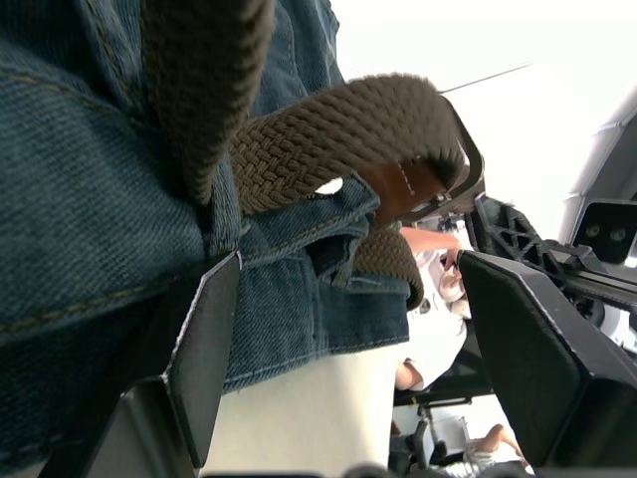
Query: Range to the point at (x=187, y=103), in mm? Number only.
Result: 69
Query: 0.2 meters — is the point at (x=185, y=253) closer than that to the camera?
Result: yes
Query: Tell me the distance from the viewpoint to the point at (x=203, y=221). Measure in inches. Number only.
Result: 3.5
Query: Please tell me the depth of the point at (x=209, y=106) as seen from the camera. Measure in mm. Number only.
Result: 67
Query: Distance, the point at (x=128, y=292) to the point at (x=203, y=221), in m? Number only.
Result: 0.023
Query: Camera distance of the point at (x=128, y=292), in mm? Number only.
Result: 73
